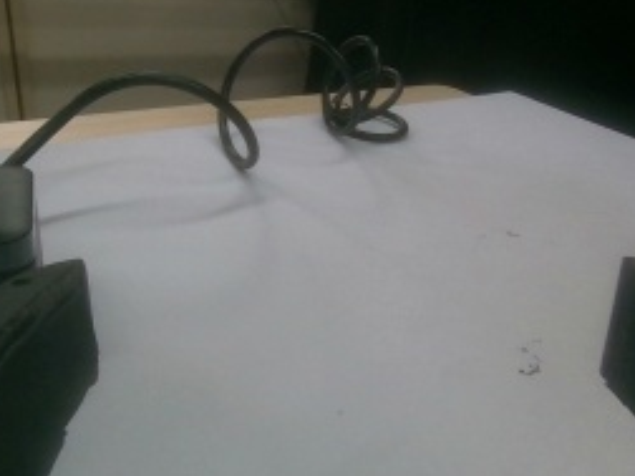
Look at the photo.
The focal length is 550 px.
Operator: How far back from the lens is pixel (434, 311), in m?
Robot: around 0.273 metres
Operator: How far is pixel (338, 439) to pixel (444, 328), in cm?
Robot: around 8.9 centimetres
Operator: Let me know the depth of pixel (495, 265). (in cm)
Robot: around 32.1 centimetres
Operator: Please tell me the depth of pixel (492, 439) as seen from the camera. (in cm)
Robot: around 21.0 centimetres
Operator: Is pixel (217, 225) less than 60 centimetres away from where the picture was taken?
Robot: yes
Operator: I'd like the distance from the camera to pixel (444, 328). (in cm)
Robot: around 26.2 centimetres
